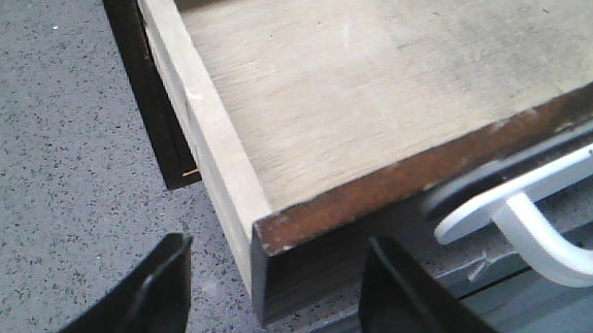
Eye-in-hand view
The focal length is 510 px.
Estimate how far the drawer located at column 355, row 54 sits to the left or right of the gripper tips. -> right by 1.5 in
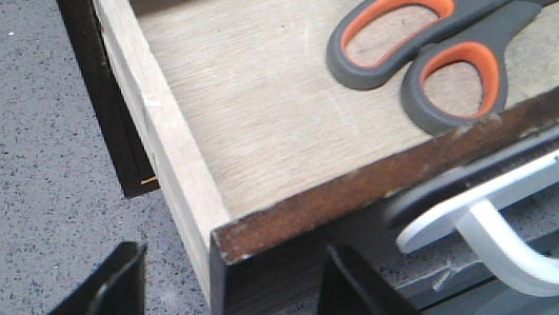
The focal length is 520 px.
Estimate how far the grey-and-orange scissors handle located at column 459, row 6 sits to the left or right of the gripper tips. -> right by 4.3 in
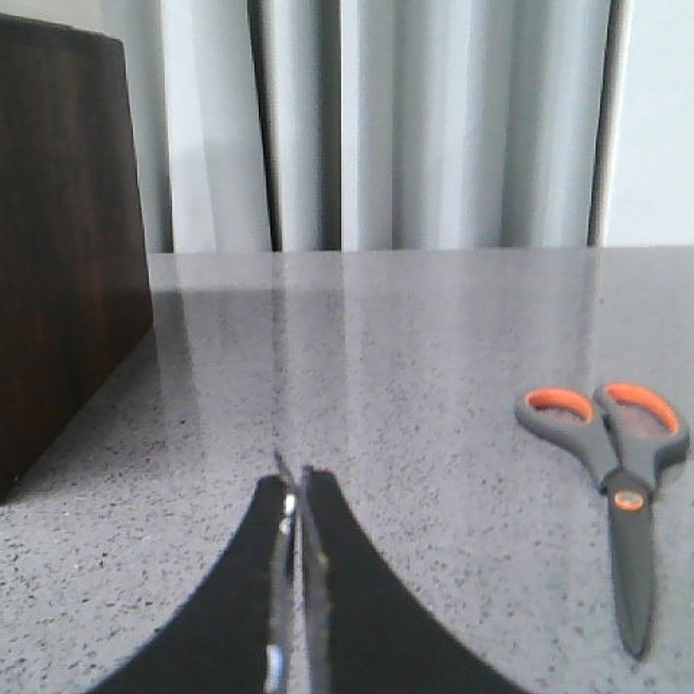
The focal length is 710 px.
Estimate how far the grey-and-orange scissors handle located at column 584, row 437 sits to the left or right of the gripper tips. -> right by 5.5 in
